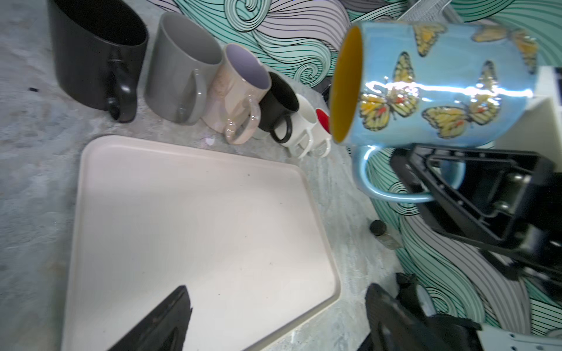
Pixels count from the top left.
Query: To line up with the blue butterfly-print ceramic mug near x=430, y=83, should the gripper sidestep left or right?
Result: right
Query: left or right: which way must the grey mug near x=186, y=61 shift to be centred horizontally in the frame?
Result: right
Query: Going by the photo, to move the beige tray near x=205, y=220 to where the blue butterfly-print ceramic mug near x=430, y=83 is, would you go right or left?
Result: right
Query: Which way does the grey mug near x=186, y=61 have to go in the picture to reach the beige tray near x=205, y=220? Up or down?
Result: down
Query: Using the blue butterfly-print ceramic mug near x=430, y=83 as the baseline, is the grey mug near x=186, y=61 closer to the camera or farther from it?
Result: farther
